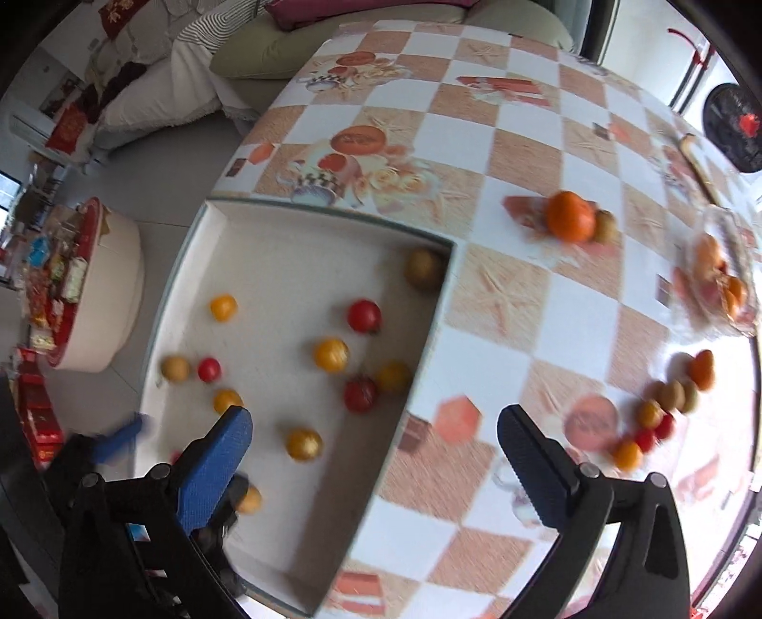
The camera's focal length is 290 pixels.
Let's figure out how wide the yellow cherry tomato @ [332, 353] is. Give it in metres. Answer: 0.022 metres
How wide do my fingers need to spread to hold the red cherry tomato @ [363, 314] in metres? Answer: 0.021 metres
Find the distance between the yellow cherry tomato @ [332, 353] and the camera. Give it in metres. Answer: 0.177 metres
